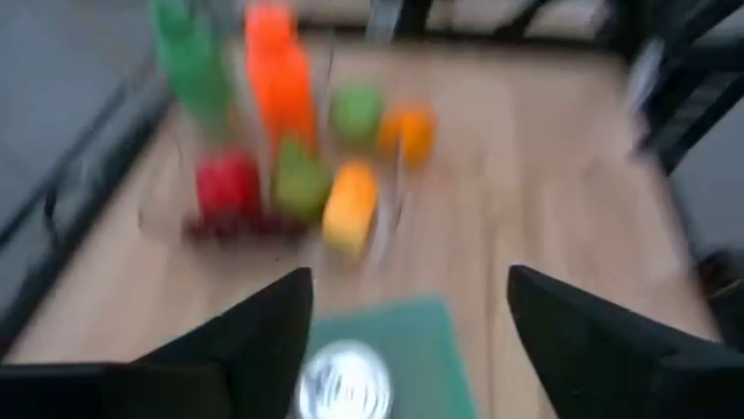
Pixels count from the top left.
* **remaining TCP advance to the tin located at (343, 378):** 0.167 meters.
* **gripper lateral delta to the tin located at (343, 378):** Left: 0.039 meters.
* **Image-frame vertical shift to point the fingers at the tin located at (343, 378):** Down.
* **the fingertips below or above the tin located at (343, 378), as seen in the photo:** Above.
